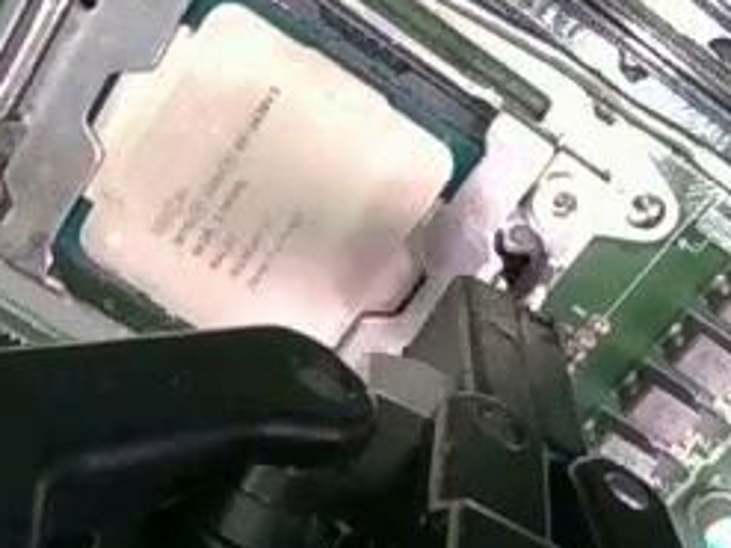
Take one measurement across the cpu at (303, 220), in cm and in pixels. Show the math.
Real size ≈ 4.8 cm
Endpoints: (113, 99), (410, 288)
Size in the image = √((410 - 113)² + (288 - 99)²) = 352 px
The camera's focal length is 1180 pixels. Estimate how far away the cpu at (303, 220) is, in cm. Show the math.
Distance = focal length × real size / size in the image = 1180 × 4.8 / 352 = 16.1 cm
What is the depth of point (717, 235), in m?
0.17
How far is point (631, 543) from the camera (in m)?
0.12
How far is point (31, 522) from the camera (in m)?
0.08
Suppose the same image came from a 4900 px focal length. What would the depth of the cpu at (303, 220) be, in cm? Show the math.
Distance = focal length × real size / size in the image = 4900 × 4.8 / 352 = 66.8 cm
